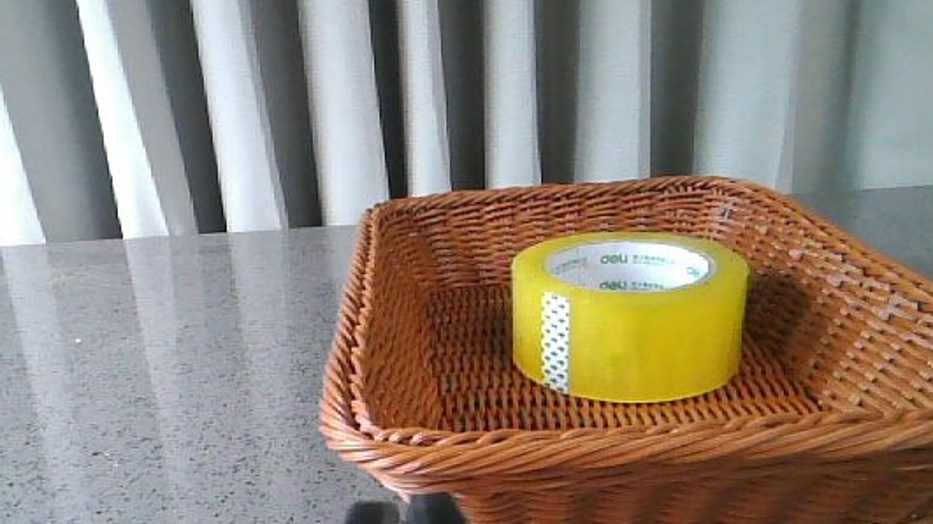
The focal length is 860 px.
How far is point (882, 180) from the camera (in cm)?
76.7
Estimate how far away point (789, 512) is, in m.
0.299
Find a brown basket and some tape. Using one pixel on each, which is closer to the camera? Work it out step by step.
Brown basket: at (833, 454), depth ≈ 26.4 cm
Tape: at (622, 315), depth ≈ 38.3 cm
Depths: 26.4 < 38.3
Closer: brown basket
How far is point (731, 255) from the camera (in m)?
0.432
